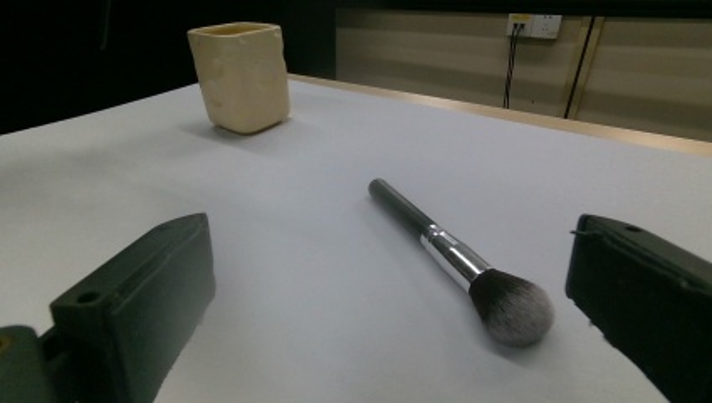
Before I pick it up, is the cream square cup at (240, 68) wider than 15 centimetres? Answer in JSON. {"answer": false}
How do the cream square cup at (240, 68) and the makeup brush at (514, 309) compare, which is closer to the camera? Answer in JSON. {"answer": "makeup brush"}
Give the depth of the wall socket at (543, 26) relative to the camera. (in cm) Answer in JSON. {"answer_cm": 124.1}
